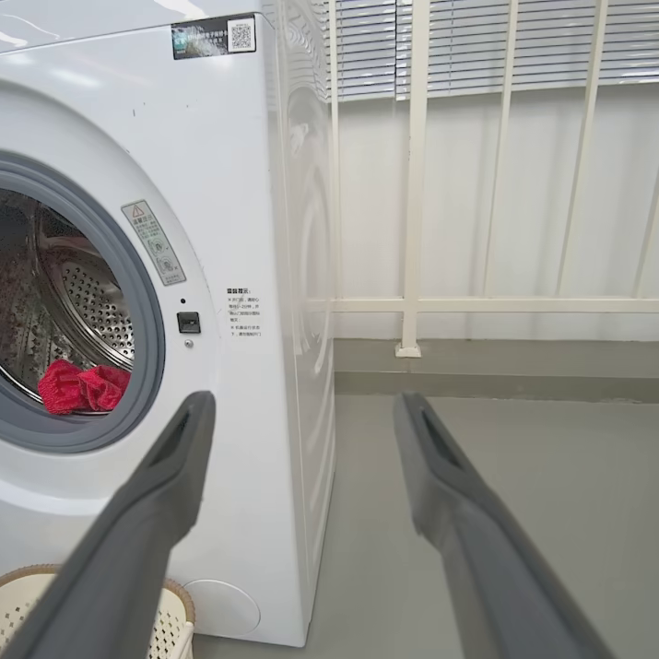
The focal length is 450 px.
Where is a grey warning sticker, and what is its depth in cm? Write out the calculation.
Position in the image: (136, 210)
Opposite edges: (133, 203), (177, 282)
Apparent size = √((177 − 133)² + (282 − 203)²) = 90 px
Physical size ≈ 8.1 cm
Depth = focal length × physical size / apparent size = 450 × 8.1 / 90 = 40.5 cm
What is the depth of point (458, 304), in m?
1.331
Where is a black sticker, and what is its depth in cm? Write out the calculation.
Position in the image: (222, 35)
Opposite edges: (171, 41), (255, 32)
Apparent size = √((255 − 171)² + (41 − 32)²) = 84 px
Physical size ≈ 6.6 cm
Depth = focal length × physical size / apparent size = 450 × 6.6 / 84 = 35.4 cm
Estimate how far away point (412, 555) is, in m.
0.761
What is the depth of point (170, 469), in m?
0.082
